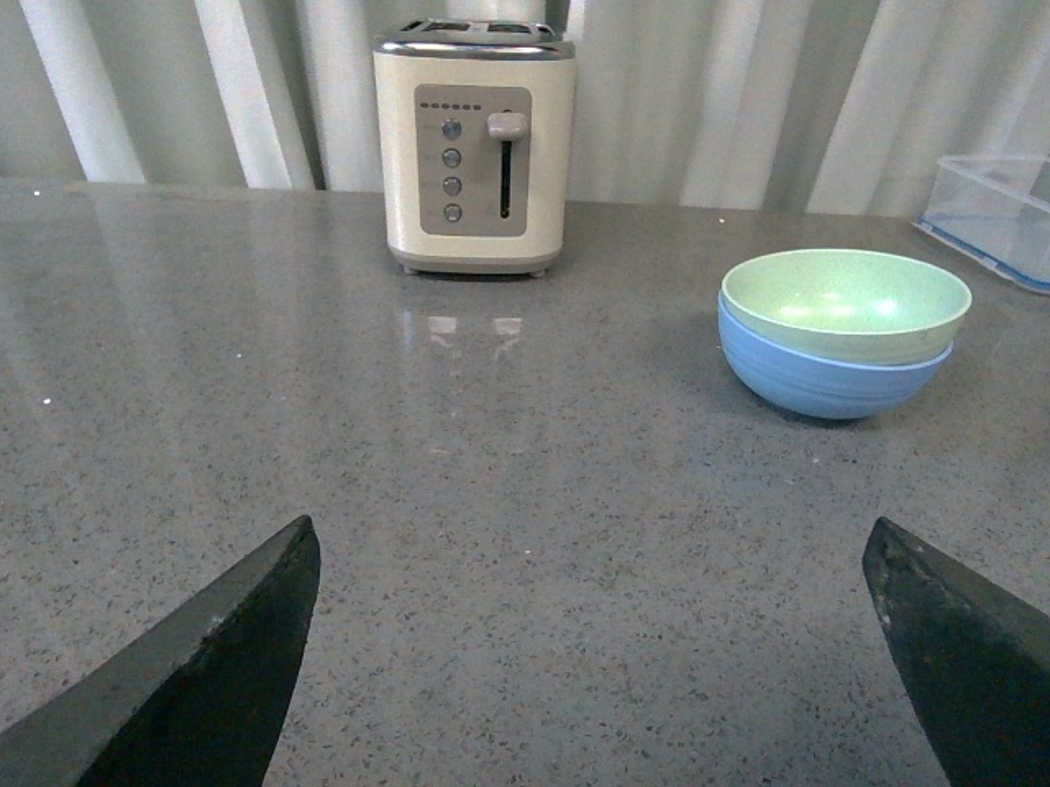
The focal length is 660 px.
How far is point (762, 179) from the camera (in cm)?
77.7
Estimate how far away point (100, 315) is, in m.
0.503
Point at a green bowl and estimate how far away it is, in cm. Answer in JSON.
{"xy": [844, 304], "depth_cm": 45.6}
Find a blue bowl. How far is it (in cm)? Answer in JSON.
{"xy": [808, 384], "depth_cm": 37.6}
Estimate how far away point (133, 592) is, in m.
0.282
